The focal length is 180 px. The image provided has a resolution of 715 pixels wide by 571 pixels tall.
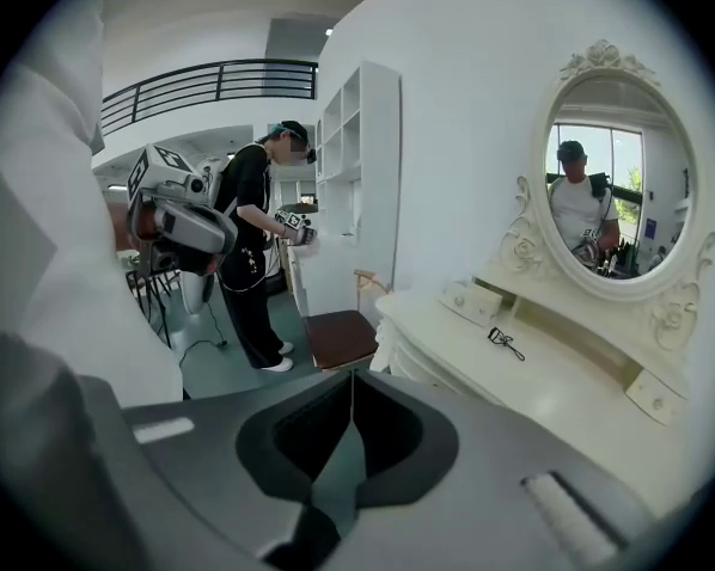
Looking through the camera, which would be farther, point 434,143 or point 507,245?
point 434,143

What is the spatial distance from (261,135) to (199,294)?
267.9cm

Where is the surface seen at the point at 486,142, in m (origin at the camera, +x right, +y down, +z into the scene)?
(0.534, -0.593, 0.542)

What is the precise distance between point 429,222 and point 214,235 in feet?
3.287

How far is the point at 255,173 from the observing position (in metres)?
0.724

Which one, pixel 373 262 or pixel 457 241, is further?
pixel 373 262

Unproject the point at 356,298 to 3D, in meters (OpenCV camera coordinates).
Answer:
(-0.004, 0.087, 1.238)

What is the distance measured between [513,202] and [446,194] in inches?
13.35

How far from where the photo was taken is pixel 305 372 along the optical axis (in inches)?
51.73

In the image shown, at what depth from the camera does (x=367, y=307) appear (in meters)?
1.252

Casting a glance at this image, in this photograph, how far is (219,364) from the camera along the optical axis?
1.245 metres

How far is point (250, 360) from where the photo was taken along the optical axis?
3.965ft

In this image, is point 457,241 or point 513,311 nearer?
point 513,311

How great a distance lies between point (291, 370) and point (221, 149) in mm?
4459

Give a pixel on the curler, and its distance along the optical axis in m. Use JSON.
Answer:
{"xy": [506, 341], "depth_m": 0.413}

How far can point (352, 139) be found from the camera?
111.2cm

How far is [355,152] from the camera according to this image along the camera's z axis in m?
1.166

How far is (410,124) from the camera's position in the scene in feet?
2.810
